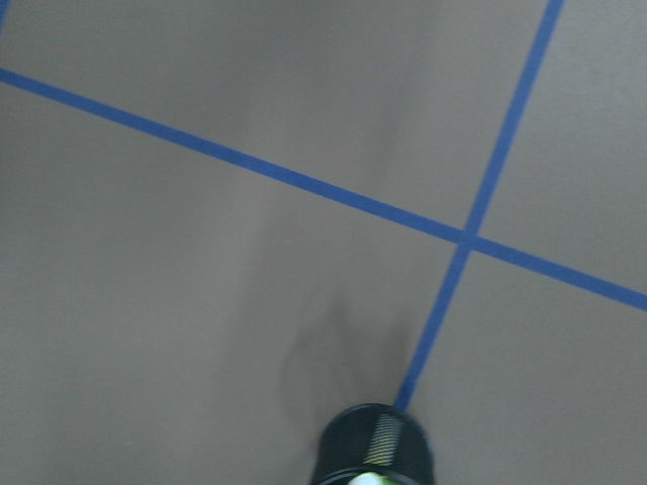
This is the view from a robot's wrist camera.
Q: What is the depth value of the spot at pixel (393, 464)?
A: The depth is 0.271 m.
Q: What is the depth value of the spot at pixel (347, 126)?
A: Approximately 0.328 m.
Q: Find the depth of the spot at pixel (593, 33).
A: Close to 0.303 m.
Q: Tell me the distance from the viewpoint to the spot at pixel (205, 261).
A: Its depth is about 0.347 m.
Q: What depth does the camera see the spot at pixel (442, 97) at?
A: It's 0.318 m away.
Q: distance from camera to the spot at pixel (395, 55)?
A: The depth is 0.321 m.
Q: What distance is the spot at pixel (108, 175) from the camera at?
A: 0.355 m.
